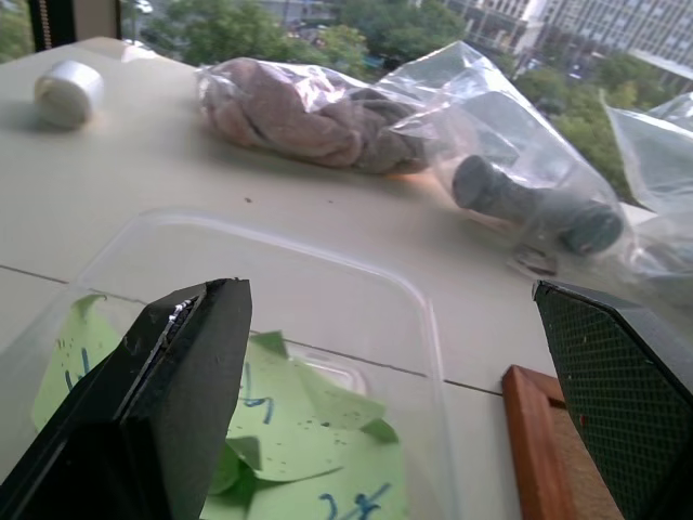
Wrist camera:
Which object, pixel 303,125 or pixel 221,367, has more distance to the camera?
pixel 303,125

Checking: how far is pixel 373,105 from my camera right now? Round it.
around 0.43 meters

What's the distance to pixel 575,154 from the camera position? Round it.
around 0.40 meters

